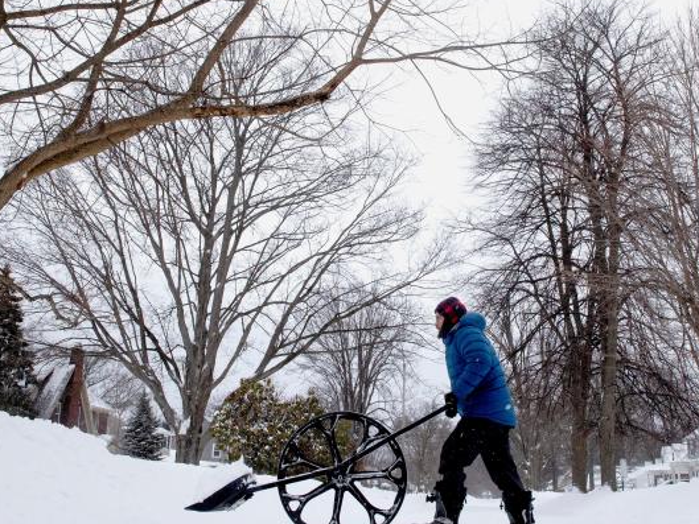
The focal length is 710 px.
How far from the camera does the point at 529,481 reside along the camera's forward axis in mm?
32675

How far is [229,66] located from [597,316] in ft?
38.1

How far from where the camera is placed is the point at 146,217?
692 inches

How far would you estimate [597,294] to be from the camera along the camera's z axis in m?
16.7

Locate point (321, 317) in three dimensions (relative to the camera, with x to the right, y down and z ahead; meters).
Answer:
(-0.73, 1.50, 19.52)

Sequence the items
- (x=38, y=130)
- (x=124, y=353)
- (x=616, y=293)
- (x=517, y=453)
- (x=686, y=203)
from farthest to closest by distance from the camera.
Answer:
(x=517, y=453), (x=124, y=353), (x=616, y=293), (x=686, y=203), (x=38, y=130)

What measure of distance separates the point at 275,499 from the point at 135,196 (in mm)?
9774

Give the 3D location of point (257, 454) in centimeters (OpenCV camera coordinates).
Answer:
(-221, 465, 1766)

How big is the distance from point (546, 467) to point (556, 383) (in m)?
52.8

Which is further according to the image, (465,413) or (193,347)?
(193,347)

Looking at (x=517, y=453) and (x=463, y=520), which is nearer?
(x=463, y=520)

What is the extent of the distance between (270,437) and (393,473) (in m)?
12.0

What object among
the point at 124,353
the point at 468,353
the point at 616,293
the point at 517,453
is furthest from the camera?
the point at 517,453

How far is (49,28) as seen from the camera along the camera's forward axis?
708 cm

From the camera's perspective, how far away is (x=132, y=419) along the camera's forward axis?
4704 centimetres

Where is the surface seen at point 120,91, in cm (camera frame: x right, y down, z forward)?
(-242, -182, 758)

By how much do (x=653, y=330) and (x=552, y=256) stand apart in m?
3.32

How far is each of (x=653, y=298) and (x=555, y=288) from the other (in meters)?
2.87

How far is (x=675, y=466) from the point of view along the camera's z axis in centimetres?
6900

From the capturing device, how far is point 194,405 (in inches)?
711

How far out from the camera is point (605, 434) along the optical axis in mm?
17451

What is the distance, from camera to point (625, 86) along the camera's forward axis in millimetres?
14090

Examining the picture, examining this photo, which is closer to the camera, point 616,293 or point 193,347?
point 616,293
